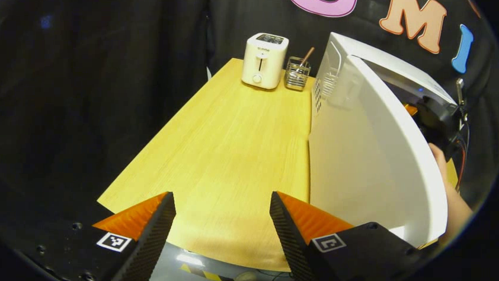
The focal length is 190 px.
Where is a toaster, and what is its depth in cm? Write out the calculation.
Position in the image: (264, 60)
Opposite edges: (243, 56), (283, 65)
Span in the image = √((283 - 243)² + (65 - 56)²) = 41 px
Actual span ≈ 12.6 cm
Depth = focal length × actual span / span in the image = 190 × 12.6 / 41 = 58.4 cm
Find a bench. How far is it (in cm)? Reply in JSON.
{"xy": [224, 158], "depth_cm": 36.7}
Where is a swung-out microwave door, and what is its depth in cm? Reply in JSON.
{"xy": [373, 158], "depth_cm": 15.2}
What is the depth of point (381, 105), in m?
0.161
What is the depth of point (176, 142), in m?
0.384
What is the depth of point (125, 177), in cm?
29.4
